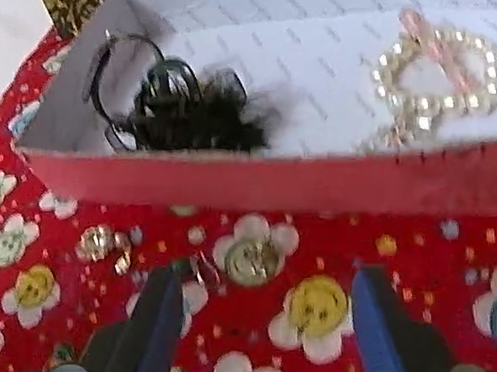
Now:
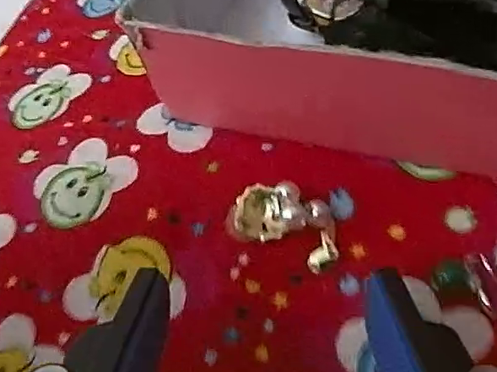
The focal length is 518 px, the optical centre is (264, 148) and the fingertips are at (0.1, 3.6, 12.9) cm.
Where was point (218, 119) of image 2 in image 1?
[78, 196]
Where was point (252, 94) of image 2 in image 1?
[83, 182]
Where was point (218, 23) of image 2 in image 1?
[78, 138]
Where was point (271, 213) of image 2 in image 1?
[97, 244]
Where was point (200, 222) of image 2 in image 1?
[67, 253]
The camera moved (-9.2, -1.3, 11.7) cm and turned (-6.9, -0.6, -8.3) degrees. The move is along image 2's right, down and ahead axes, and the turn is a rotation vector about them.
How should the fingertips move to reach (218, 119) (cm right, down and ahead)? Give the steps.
Match in image 1: (78, 196)
Lens distortion: too large to triangulate
Depth ~ 17.7 cm
Right of the camera = (x - centre x) * depth / focal length = (218 - 264) * 17.7 / 518 = -1.6 cm
Down from the camera = (y - centre y) * depth / focal length = (119 - 148) * 17.7 / 518 = -1.0 cm
Offset = (right, down, depth) - fingertips = (-1.6, -1.0, 17.7) - (0.1, 3.6, 12.9) = (-1.7, -4.6, 4.8) cm
Would the fingertips close on that exact spot? no
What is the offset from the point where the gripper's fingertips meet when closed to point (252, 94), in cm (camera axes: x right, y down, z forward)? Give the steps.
Match in image 1: (83, 182)
Lens distortion: too large to triangulate
Depth ~ 15.6 cm
Right of the camera = (x - centre x) * depth / focal length = (252 - 264) * 15.6 / 518 = -0.4 cm
Down from the camera = (y - centre y) * depth / focal length = (94 - 148) * 15.6 / 518 = -1.6 cm
Offset = (right, down, depth) - fingertips = (-0.4, -1.6, 15.6) - (0.1, 3.6, 12.9) = (-0.5, -5.2, 2.7) cm
Would the fingertips close on that exact spot? no
